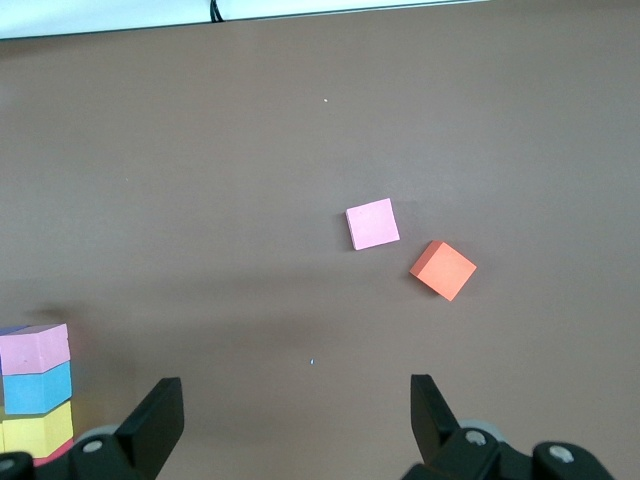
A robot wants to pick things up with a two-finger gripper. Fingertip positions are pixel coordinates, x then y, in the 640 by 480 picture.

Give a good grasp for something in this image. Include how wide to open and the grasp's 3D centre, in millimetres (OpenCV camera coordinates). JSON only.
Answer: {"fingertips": [[421, 292], [459, 245]], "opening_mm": 89, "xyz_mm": [174, 41, 570]}

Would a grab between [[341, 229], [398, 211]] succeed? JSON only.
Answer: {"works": true}

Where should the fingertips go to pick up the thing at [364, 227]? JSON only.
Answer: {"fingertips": [[344, 231], [398, 217]]}

